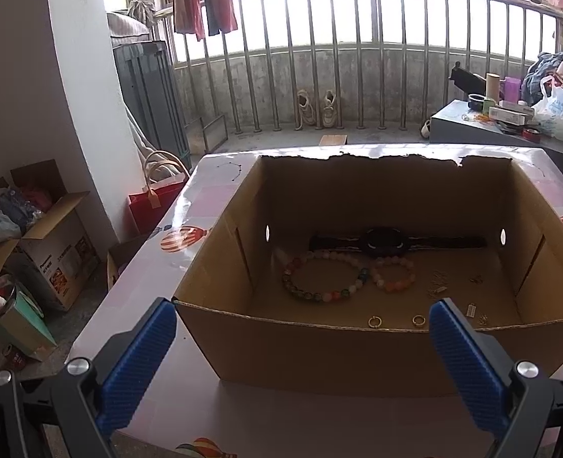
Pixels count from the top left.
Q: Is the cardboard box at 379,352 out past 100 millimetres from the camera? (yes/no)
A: Yes
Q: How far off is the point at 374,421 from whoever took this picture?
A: About 207 millimetres
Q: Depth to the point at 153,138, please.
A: About 1359 millimetres
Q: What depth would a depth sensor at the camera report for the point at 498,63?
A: About 1482 millimetres
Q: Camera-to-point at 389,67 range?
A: About 1725 millimetres
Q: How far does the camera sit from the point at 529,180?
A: About 243 millimetres
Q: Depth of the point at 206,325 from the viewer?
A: About 198 millimetres
